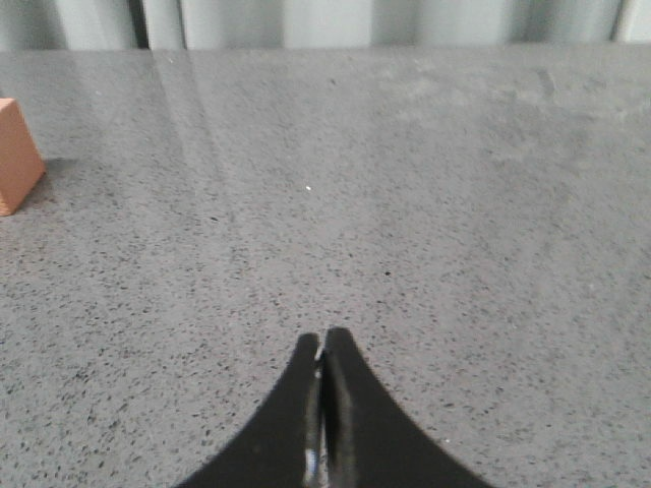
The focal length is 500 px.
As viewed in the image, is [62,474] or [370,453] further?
[62,474]

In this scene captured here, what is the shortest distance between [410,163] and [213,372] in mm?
237

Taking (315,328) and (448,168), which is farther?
(448,168)

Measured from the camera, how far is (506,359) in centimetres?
24.8

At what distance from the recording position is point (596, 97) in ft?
1.64

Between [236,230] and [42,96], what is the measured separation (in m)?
0.33

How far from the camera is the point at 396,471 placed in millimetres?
63

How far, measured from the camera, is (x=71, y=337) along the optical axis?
10.35 inches

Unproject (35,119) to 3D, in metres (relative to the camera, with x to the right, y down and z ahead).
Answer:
(-0.270, -0.106, 0.475)

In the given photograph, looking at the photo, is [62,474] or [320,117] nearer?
[62,474]

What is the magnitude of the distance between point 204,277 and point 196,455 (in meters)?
0.11

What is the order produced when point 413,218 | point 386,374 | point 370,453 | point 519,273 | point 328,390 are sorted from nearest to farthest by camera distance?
point 370,453 < point 328,390 < point 386,374 < point 519,273 < point 413,218

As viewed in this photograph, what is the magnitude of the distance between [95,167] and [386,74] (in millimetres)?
320

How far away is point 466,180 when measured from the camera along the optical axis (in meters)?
0.38

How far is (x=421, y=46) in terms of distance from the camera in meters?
0.63

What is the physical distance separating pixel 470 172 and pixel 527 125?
0.348 feet

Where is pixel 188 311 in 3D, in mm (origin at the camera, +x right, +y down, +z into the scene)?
(-73, 44, 276)

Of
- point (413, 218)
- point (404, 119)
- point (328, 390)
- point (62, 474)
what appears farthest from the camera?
point (404, 119)

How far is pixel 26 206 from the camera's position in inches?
14.12

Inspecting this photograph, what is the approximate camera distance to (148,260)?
0.31 m

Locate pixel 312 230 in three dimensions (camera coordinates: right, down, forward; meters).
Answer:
(-0.006, -0.001, 0.333)

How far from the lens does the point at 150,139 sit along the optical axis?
0.44m

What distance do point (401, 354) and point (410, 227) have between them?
0.352 feet
